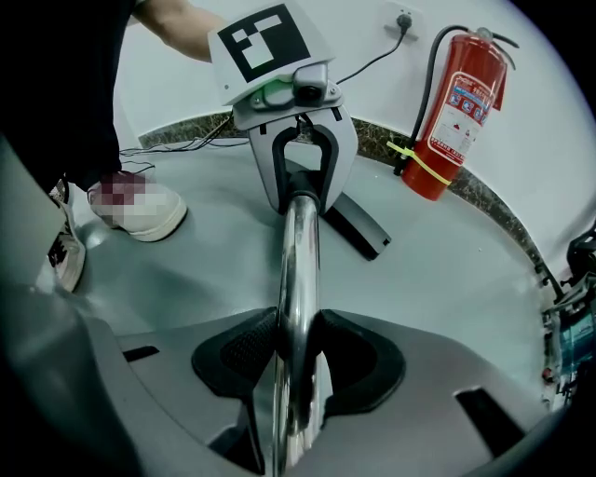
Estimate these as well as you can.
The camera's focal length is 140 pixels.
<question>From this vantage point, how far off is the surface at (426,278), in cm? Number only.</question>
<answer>17.1</answer>
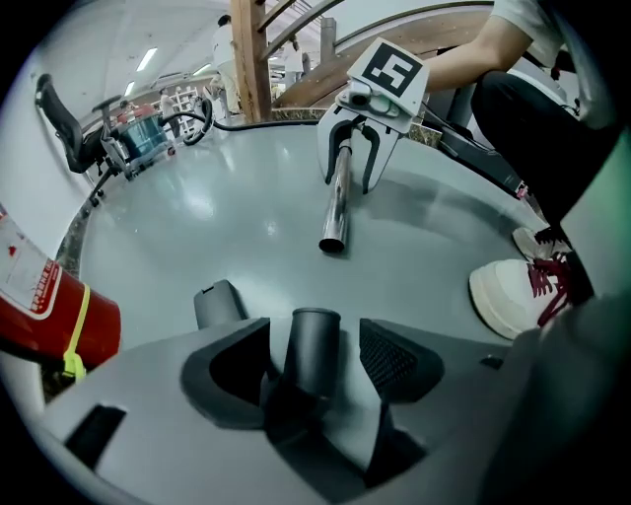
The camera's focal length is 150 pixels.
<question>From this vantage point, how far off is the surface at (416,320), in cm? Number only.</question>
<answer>13.8</answer>
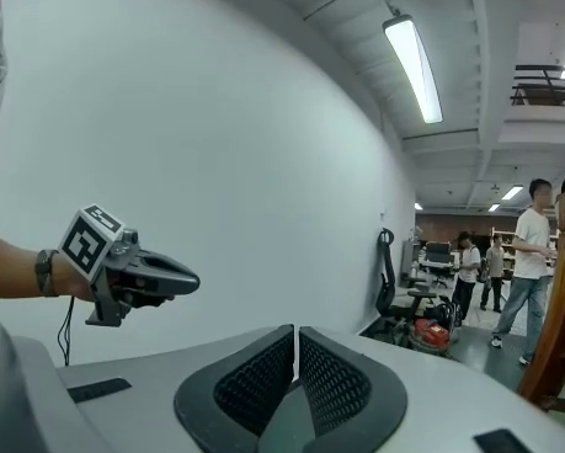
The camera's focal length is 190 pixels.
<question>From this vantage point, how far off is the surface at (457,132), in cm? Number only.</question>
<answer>181.6</answer>
